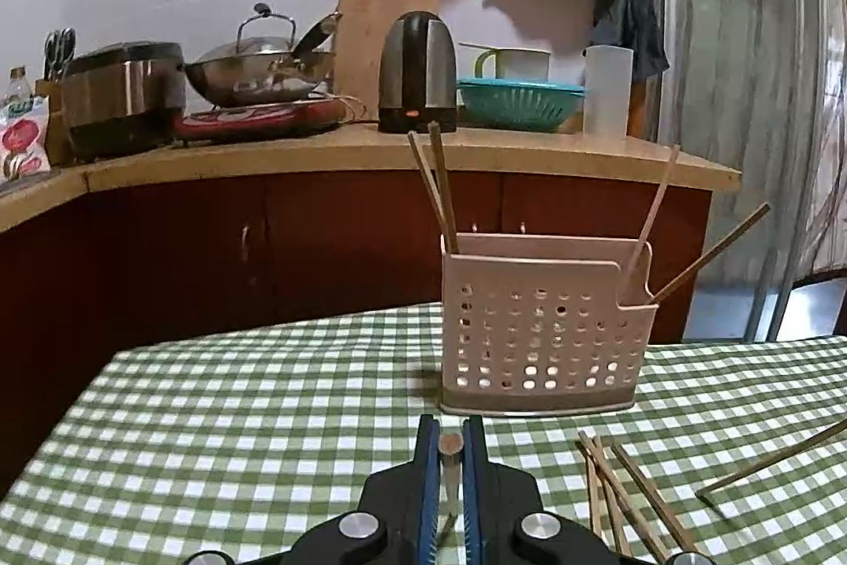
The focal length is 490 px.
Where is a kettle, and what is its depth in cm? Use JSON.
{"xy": [419, 53], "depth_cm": 74.6}
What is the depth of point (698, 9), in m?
1.281
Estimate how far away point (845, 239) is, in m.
1.708
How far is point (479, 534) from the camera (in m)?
0.079
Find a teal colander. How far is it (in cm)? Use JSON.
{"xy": [493, 102], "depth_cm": 93.8}
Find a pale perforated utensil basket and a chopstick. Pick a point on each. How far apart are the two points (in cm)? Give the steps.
Pale perforated utensil basket: pixel (537, 331), depth: about 38.4 cm
Chopstick: pixel (743, 230), depth: about 32.8 cm
Gap in the image plane: about 17.8 cm
Depth gap = 38.4 - 32.8 = 5.6 cm
Total distance = sqrt(gap in the image plane^2 + depth gap^2) = sqrt(17.8^2 + 5.6^2) = 18.7 cm
